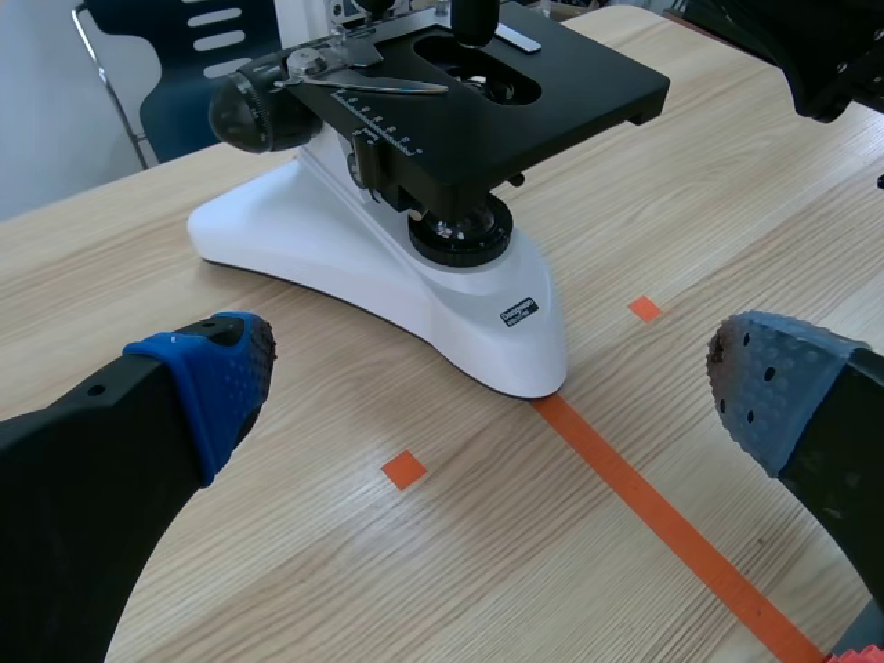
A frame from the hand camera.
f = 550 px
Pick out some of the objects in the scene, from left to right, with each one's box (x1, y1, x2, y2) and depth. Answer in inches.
dark blue chair: [72, 0, 280, 167], 43.5 in
white and black microscope: [188, 0, 669, 398], 9.0 in

